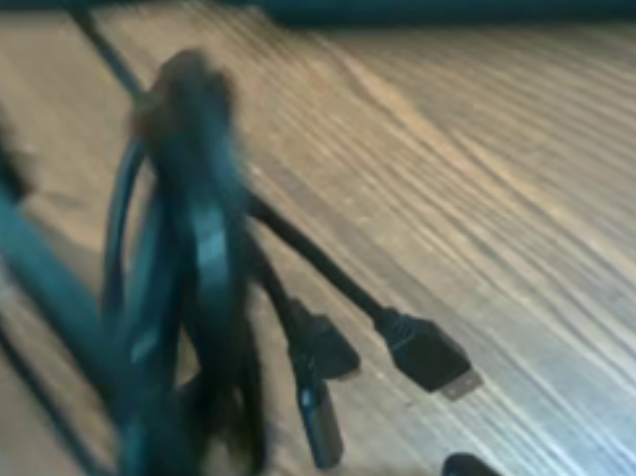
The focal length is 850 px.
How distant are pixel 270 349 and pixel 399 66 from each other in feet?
0.566

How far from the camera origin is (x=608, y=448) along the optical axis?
0.355 metres

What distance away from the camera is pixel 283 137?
45.7cm

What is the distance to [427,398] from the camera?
1.235 ft

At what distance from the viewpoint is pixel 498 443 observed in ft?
1.191

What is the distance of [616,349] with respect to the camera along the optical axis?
0.374 meters

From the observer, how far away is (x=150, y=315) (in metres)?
0.106

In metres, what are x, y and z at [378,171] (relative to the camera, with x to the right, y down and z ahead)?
(0.029, -0.034, 0.436)

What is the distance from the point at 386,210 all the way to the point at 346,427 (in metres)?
0.109

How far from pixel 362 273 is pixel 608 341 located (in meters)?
0.109

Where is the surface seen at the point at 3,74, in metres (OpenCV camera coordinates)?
(-0.202, -0.105, 0.521)

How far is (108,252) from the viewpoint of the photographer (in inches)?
17.19

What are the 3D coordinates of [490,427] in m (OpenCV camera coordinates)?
(0.069, 0.077, 0.367)

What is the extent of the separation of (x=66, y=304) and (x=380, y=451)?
28.4 centimetres

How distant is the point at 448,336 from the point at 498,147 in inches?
4.01

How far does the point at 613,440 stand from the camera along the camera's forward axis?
0.357 m

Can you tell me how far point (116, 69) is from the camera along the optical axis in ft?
1.591
